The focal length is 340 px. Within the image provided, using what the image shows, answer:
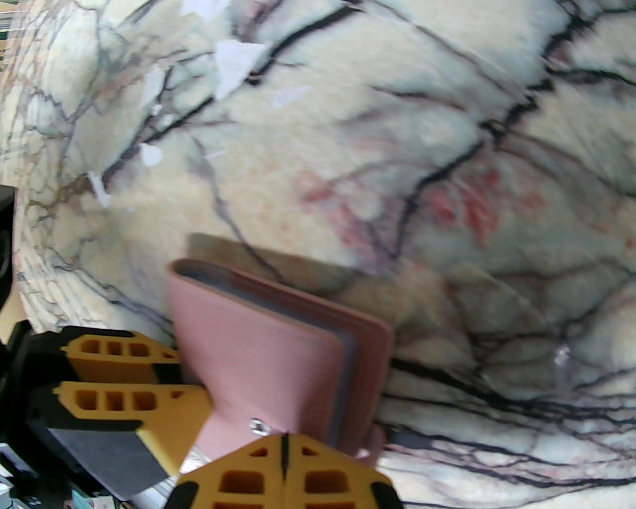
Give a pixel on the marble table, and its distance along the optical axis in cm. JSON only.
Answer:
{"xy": [397, 149], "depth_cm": 7.5}

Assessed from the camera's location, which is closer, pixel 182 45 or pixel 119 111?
pixel 182 45

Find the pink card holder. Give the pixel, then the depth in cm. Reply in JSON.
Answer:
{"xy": [257, 342], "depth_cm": 9.7}

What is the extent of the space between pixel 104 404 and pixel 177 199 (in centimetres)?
8.4

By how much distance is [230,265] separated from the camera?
0.116 m

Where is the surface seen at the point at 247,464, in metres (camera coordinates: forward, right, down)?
(0.068, -0.009, 0.049)

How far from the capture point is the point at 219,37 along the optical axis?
0.305 ft

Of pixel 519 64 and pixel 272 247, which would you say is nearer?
pixel 519 64

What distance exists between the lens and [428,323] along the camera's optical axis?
0.269 feet

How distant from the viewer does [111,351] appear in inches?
5.37

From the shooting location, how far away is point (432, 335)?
82 mm

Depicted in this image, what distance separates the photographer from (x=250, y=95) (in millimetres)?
93

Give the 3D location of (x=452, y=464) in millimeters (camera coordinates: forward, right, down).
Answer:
(86, 57, 71)

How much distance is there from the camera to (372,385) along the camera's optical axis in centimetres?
9.1

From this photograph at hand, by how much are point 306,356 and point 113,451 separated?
0.266ft

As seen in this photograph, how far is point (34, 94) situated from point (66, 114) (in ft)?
0.400

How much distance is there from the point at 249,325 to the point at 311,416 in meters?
0.034

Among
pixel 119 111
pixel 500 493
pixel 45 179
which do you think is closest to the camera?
pixel 500 493

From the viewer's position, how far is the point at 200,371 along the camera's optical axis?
122mm
